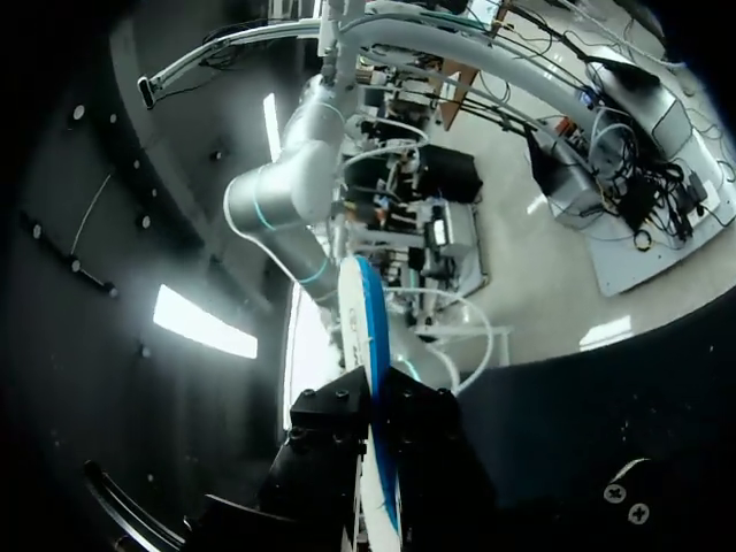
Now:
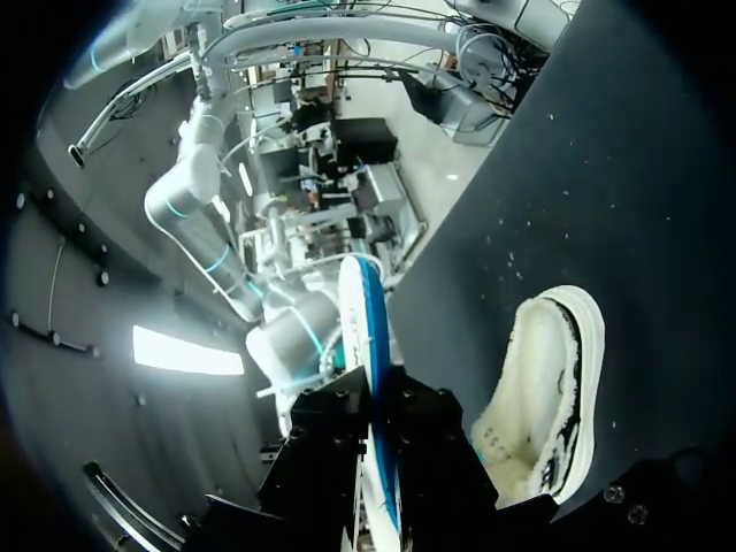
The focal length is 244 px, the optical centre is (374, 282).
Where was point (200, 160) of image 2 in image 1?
[315, 164]
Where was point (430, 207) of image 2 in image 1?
[497, 264]
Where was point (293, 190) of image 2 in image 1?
[363, 200]
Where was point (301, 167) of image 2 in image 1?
[380, 181]
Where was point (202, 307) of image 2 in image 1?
[235, 281]
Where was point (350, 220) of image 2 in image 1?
[412, 249]
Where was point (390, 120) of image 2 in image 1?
[479, 161]
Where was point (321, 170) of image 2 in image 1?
[398, 190]
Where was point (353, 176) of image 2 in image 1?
[427, 206]
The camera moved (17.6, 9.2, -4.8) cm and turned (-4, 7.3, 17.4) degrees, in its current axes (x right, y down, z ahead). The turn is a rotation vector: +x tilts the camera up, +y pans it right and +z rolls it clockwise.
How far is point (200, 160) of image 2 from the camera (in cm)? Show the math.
In image 1: (315, 164)
Lens distortion: too large to triangulate
Estimated depth ~ 36.2 cm
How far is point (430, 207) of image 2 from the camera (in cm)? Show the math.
In image 1: (497, 264)
Lens distortion: too large to triangulate
Estimated depth ~ 172.0 cm
